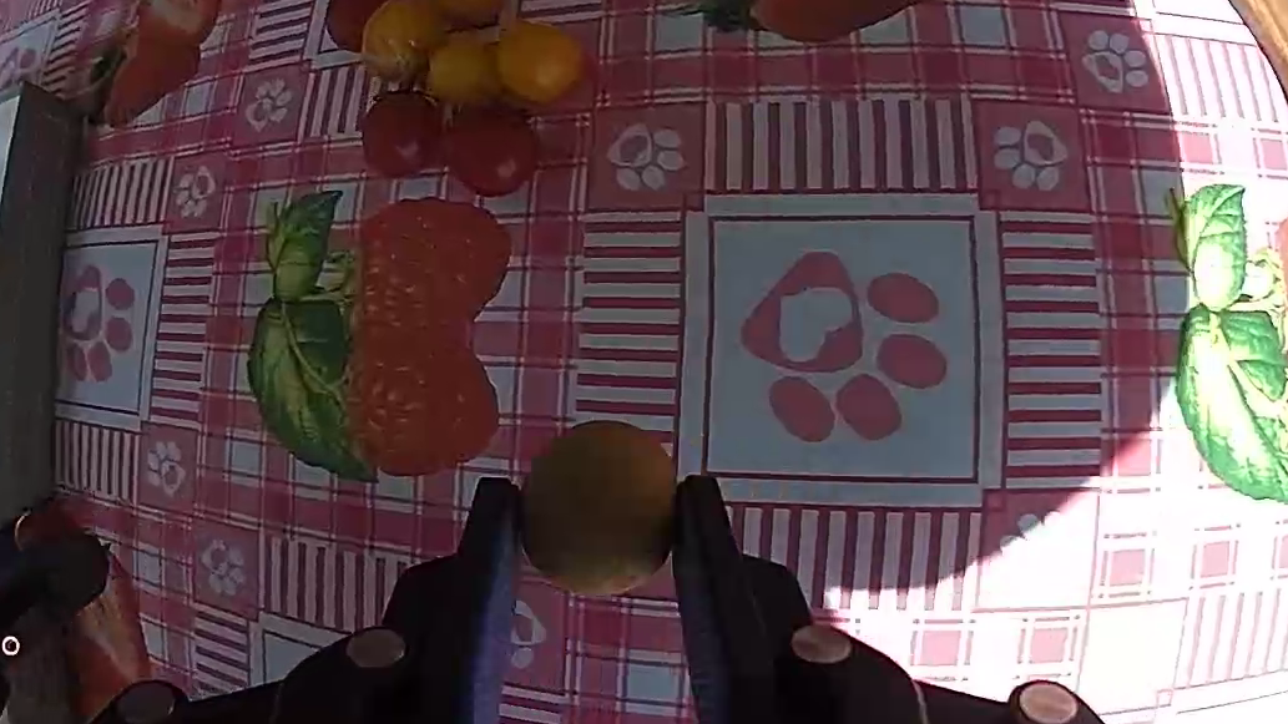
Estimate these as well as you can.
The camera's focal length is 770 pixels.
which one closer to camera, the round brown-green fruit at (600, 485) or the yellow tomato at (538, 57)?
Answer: round brown-green fruit
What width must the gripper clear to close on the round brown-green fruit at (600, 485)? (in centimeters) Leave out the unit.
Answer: 2.2
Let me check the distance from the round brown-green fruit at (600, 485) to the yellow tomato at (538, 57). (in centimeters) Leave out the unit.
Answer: 12.0
